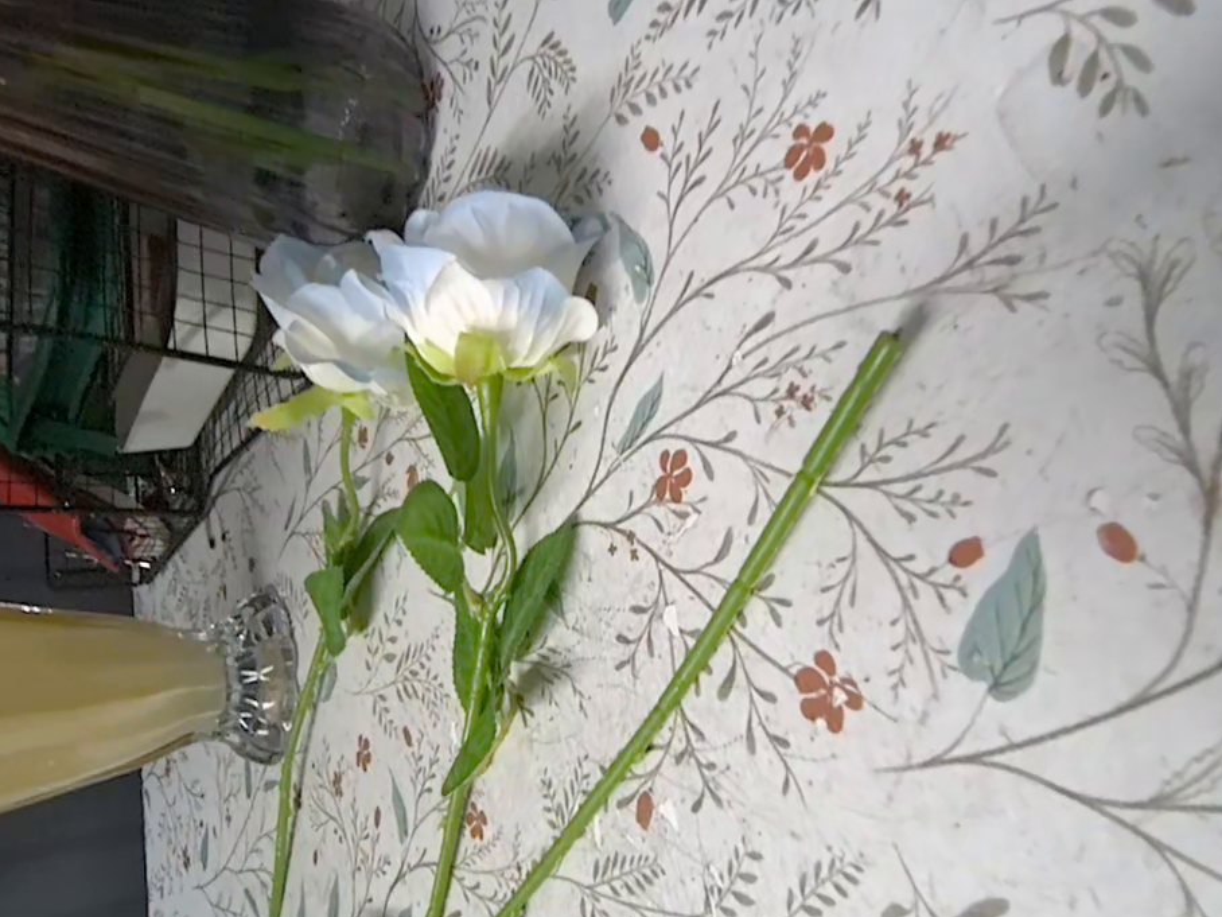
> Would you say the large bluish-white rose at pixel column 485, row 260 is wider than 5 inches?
no
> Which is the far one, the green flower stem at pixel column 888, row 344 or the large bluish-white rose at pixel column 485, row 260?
the large bluish-white rose
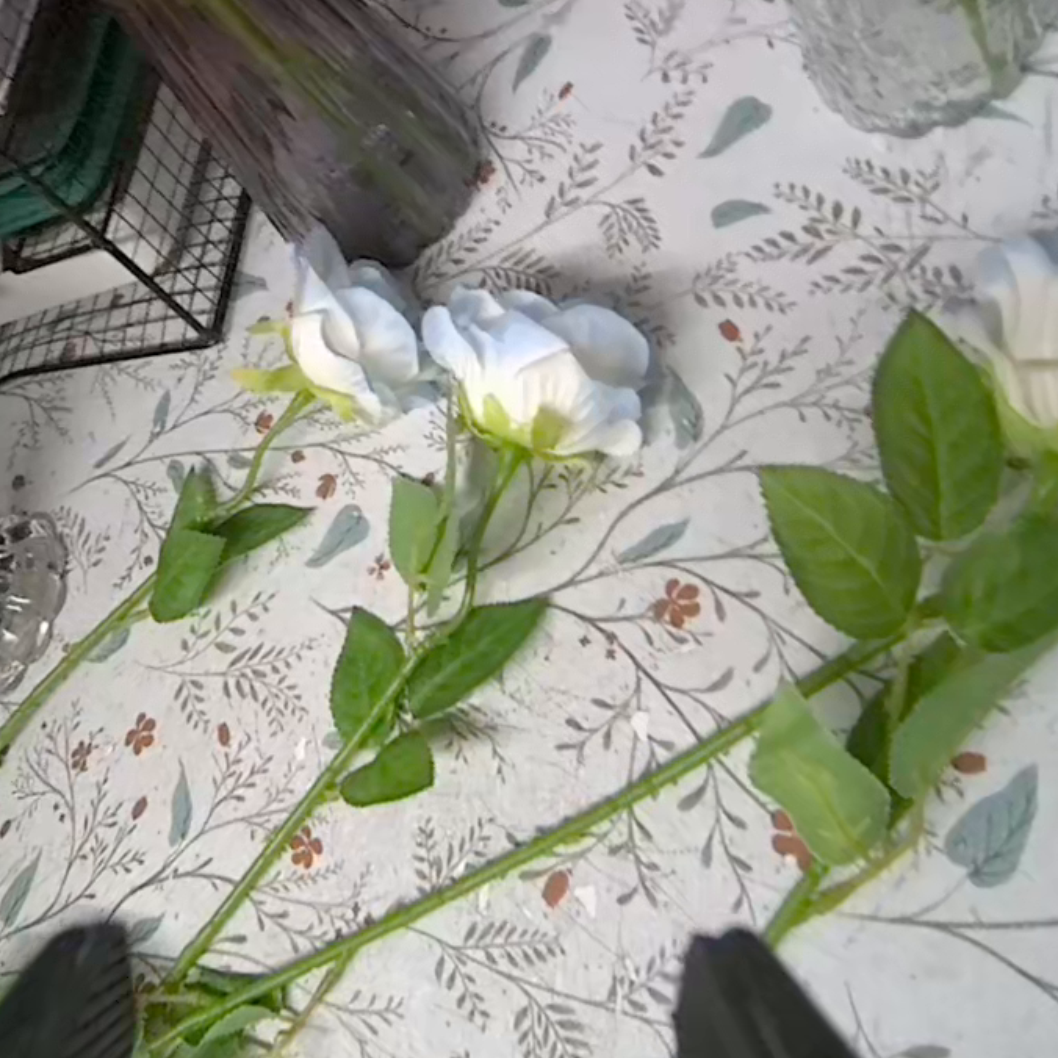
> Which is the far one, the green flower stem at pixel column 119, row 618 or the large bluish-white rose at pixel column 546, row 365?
the green flower stem
